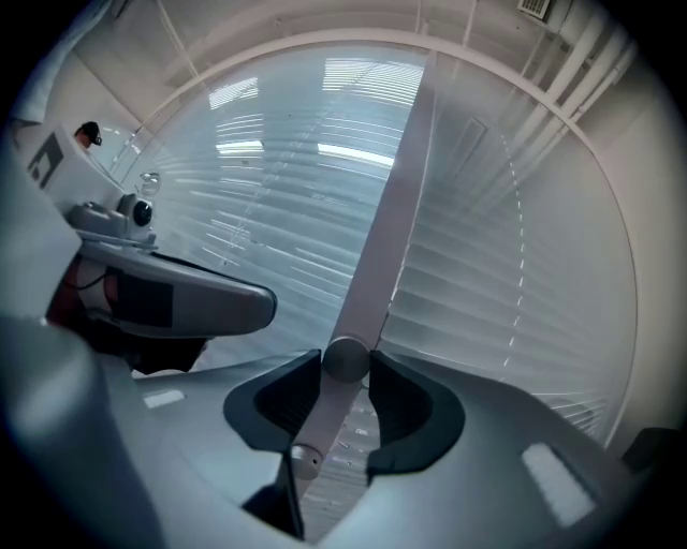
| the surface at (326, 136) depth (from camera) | 7.8 inches |
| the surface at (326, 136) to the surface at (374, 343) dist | 10.6 inches |
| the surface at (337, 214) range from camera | 6.7 inches |
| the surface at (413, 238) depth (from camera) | 5.9 inches |
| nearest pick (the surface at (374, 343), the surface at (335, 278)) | The surface at (374, 343) |
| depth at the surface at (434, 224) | 6.0 inches |
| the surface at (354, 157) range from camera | 7.4 inches |
